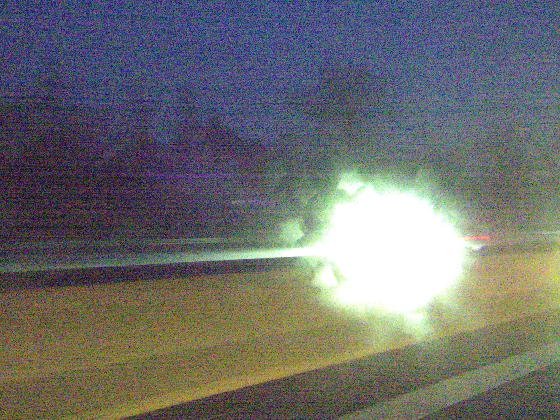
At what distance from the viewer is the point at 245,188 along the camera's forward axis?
60.5 meters

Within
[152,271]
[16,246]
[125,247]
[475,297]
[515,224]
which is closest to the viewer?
[152,271]

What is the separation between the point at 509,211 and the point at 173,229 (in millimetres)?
51489

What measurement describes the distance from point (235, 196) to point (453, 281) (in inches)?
2251

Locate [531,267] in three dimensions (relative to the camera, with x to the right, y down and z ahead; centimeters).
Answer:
(426, 93, 561)

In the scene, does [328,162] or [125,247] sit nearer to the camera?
[125,247]

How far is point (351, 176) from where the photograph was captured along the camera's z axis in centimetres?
4371

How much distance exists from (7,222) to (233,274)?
28243mm

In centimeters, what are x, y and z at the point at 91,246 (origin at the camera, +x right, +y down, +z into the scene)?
(-1011, 190, 1912)

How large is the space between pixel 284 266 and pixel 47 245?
18.4 metres

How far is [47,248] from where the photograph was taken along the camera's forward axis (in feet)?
59.8

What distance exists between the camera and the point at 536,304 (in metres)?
5.28

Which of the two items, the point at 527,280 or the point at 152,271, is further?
the point at 527,280

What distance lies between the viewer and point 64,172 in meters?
63.4

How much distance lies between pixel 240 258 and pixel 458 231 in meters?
11.3

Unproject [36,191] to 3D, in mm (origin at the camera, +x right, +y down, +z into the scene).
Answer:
(-32094, -2352, 47396)

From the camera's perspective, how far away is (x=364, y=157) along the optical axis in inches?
1696

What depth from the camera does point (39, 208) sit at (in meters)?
47.3

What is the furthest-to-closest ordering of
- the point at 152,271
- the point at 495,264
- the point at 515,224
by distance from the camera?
1. the point at 515,224
2. the point at 495,264
3. the point at 152,271

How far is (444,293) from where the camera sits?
14.7ft

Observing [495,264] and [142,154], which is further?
[142,154]

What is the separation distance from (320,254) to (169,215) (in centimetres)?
5385

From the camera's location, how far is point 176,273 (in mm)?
3201
